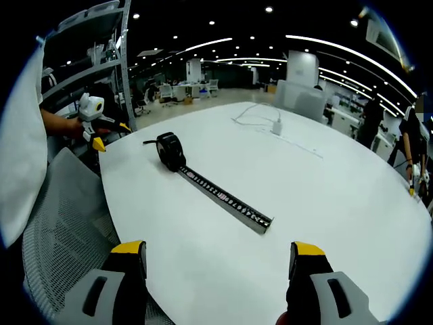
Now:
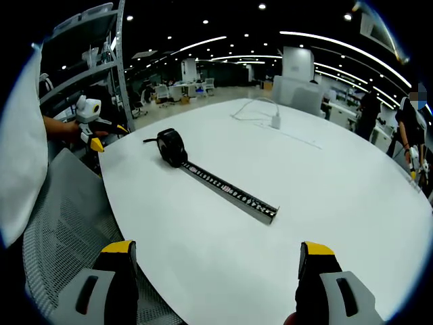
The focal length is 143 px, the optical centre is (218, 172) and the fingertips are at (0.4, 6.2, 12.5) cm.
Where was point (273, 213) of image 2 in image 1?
[267, 223]
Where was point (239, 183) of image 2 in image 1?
[235, 191]
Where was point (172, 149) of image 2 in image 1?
[171, 153]
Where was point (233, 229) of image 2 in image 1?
[227, 237]
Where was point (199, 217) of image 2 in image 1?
[193, 223]
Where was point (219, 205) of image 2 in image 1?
[214, 212]
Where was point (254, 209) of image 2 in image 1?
[249, 218]
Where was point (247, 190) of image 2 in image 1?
[242, 199]
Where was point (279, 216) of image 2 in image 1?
[273, 226]
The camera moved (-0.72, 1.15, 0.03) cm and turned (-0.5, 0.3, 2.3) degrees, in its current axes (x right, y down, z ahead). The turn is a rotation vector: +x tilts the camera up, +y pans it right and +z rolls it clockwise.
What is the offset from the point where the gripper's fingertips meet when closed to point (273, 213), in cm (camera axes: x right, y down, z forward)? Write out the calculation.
Same point in image 1: (267, 223)
Lens distortion: small
Without the rotation = (267, 223) rotated by (0.5, -0.3, -2.3) degrees = (268, 220)
Disparity in y = 220 - 213 = 7 px, too small to triangulate
Depth ~ 21.1 cm
Right of the camera ~ 8.8 cm
Down from the camera ~ 6.6 cm
From the fingertips = (right, down, depth) - fingertips = (8.8, 6.6, 21.1) - (0.4, 6.2, 12.5) = (8.4, 0.4, 8.6) cm
Between the fingers? no
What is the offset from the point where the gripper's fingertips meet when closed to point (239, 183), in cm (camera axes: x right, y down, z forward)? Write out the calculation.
Same point in image 1: (235, 191)
Lens distortion: small
Without the rotation = (235, 191) rotated by (0.5, -0.3, -2.3) degrees = (235, 189)
Disparity in y = 189 - 183 = 6 px, too small to triangulate
Depth ~ 28.4 cm
Right of the camera = (x - centre x) * depth / focal length = (239 - 218) * 28.4 / 143 = 4.2 cm
Down from the camera = (y - centre y) * depth / focal length = (183 - 172) * 28.4 / 143 = 2.2 cm
From the fingertips = (right, down, depth) - fingertips = (4.2, 2.2, 28.4) - (0.4, 6.2, 12.5) = (3.8, -4.0, 15.9) cm
Between the fingers? no
